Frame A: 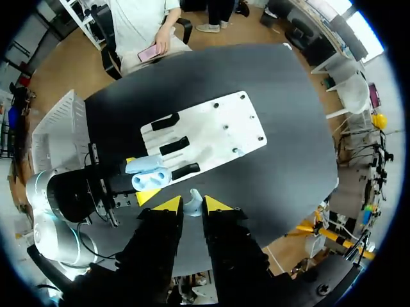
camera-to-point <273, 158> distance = 0.338 m
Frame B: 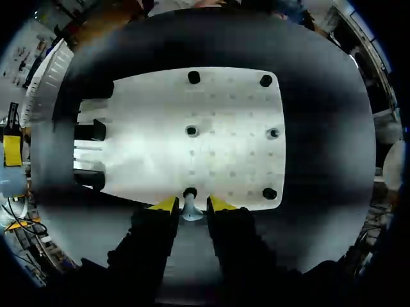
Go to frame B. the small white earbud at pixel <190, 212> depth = 0.095 m
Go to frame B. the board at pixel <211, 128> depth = 0.133 m
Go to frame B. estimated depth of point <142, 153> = 0.140 m
